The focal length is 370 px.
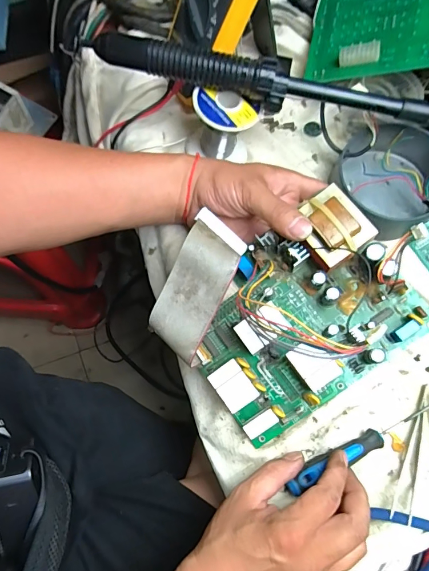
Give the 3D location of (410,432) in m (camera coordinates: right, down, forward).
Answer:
(0.173, 0.135, 0.332)

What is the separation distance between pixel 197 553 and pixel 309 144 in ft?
1.38

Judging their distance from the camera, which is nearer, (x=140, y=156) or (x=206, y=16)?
(x=140, y=156)

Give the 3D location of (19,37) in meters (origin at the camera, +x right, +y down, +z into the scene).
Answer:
(-0.371, -0.451, 0.758)

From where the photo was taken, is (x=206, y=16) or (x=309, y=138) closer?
(x=206, y=16)

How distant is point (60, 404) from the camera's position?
0.40 meters

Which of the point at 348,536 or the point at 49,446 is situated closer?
the point at 348,536

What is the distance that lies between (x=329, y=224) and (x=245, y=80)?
150 millimetres

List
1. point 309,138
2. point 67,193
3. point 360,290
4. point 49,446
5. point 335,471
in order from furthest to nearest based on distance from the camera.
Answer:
1. point 309,138
2. point 49,446
3. point 360,290
4. point 67,193
5. point 335,471

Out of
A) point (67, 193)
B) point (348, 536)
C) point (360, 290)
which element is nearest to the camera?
point (348, 536)

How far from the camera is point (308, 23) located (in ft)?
1.58

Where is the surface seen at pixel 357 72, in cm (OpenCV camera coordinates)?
(13.8, -20.3, 42.5)

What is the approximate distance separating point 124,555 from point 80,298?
0.66 metres

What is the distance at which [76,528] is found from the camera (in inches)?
13.89

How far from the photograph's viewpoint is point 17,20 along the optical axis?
0.75 meters

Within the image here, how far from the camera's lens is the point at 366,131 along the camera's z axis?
41.5 cm

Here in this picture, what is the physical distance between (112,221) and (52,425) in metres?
0.23

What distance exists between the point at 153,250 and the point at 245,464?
244mm

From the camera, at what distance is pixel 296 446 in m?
0.32

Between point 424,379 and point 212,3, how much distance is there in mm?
399

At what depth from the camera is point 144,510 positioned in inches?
14.60

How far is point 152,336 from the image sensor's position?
1001mm

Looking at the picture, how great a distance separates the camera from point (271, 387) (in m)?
0.34
